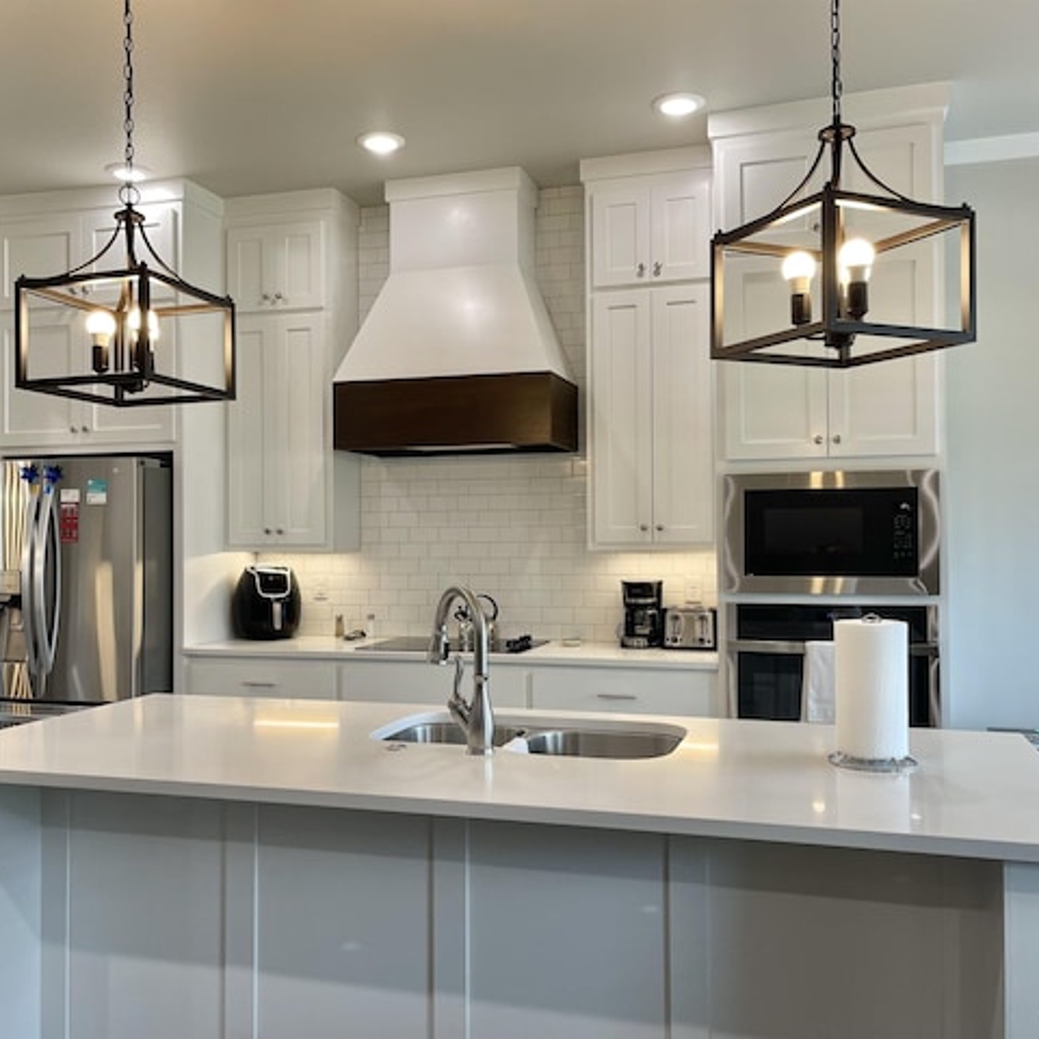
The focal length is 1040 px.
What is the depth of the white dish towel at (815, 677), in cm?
295.1
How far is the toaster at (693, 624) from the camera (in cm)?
421.5
